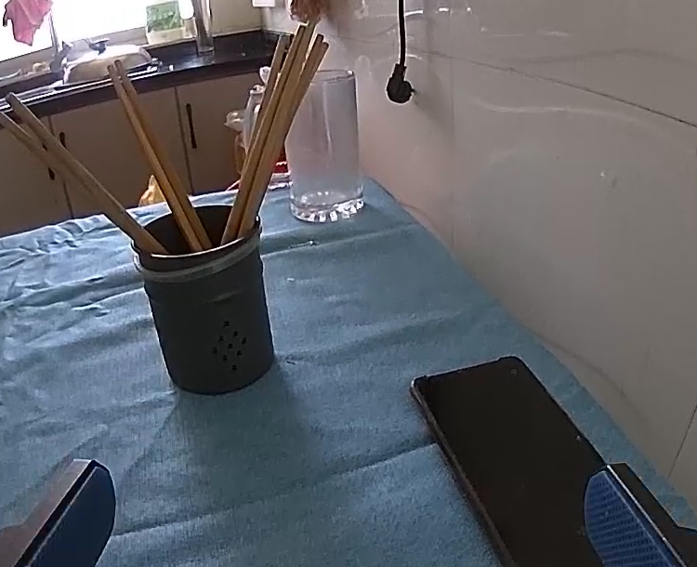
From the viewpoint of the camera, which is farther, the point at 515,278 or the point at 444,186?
the point at 444,186

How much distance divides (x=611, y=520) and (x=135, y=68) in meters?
1.74

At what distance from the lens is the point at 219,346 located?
342 millimetres

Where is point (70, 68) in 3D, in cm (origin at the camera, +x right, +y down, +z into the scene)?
(-85.7, -67.0, 152.7)

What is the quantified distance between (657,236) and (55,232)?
64.0cm

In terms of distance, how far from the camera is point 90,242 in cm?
59.9

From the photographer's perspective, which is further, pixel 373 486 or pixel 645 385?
pixel 645 385

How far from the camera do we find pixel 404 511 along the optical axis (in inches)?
10.50

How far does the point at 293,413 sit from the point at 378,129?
736mm

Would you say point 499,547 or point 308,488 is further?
point 308,488

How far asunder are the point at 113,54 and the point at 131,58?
0.06 m

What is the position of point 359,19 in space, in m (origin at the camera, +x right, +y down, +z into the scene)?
(0.019, -0.473, 0.950)

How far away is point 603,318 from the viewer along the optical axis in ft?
1.60

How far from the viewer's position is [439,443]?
30.4 centimetres

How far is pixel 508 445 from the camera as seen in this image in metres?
0.29

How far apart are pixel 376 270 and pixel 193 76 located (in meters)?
1.20

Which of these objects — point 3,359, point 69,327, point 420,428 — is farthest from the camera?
point 69,327

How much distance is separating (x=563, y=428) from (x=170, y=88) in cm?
145.0

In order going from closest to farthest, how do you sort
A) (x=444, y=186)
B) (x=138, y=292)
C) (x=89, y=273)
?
(x=138, y=292)
(x=89, y=273)
(x=444, y=186)

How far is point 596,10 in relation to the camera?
40.3 cm

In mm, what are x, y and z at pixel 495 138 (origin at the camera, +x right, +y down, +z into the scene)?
(165, -163, 613)

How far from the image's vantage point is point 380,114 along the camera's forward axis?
3.130 feet

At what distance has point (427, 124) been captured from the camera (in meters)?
0.78
